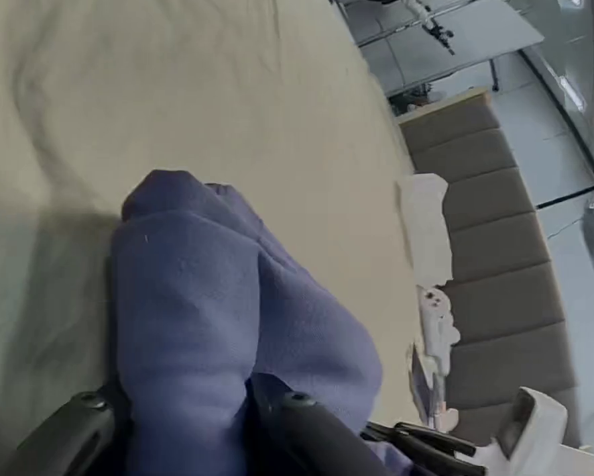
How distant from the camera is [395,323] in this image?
0.48m

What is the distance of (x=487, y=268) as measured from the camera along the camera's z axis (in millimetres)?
982

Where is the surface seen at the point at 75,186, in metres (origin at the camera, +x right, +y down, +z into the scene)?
(-0.066, -0.015, 0.099)

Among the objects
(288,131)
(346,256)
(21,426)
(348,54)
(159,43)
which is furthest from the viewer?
(348,54)

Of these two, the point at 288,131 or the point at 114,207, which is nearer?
the point at 114,207

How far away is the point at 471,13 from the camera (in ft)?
9.34

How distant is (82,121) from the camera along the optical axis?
0.11 meters

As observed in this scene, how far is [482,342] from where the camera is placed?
0.90 m

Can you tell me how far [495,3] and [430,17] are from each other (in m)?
1.09

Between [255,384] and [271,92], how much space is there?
23.2 centimetres

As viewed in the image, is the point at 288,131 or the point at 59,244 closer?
the point at 59,244

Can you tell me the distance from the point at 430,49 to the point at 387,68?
0.41 metres

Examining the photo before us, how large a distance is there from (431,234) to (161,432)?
707 millimetres

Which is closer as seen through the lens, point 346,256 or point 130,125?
point 130,125

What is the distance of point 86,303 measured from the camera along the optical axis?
95mm

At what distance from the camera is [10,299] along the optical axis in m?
0.07

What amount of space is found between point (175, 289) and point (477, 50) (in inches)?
128.11

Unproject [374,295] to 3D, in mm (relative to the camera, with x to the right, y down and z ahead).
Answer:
(83, 60, 402)

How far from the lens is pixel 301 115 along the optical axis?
33.0 centimetres

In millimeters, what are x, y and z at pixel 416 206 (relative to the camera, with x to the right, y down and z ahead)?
(234, -58, 726)

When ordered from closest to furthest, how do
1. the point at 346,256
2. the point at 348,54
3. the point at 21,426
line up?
the point at 21,426 → the point at 346,256 → the point at 348,54

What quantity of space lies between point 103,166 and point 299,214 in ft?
0.53

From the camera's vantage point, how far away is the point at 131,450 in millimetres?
72
